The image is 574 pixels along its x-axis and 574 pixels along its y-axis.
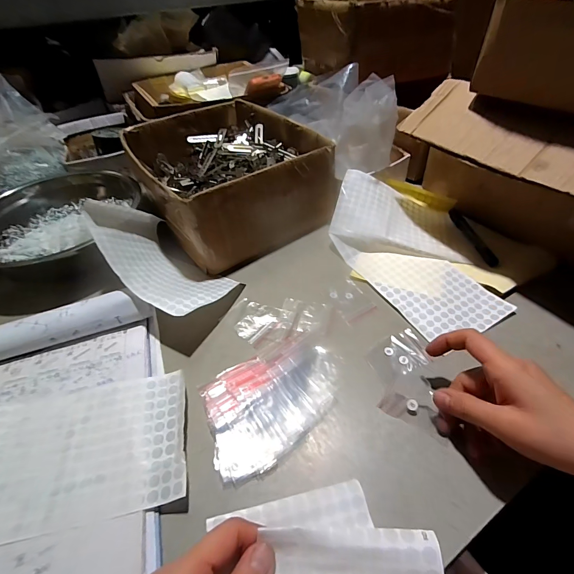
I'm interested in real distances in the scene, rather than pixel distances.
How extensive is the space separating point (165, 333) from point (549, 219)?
0.536 meters

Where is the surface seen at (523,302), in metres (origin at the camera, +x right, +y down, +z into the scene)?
(0.303, 0.020, 0.414)

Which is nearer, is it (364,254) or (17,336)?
(17,336)

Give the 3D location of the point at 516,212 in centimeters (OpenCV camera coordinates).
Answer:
(34.5, -11.2, 48.6)

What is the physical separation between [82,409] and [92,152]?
0.637m

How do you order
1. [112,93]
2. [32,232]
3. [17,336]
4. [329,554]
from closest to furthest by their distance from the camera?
[329,554]
[17,336]
[32,232]
[112,93]

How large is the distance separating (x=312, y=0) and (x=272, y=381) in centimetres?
70.2

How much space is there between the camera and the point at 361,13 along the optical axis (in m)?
0.565

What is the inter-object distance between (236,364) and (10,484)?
8.61 inches

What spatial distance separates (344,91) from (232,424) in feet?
1.833

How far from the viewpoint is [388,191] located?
54.2cm

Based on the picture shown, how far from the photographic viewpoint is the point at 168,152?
2.105 feet

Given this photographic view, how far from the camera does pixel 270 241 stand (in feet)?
1.684

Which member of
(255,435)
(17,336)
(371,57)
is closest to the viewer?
(255,435)

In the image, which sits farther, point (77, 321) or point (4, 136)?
point (4, 136)

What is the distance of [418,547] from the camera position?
0.742ft

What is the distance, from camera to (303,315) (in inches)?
16.85

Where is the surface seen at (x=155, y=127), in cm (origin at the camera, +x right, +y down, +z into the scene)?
(-23.7, -28.9, 60.8)

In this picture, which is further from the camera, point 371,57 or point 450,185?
point 371,57

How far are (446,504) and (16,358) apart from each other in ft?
1.520

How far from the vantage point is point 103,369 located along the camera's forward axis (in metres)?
0.380

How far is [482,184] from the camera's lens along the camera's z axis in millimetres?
511

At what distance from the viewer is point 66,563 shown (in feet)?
0.870
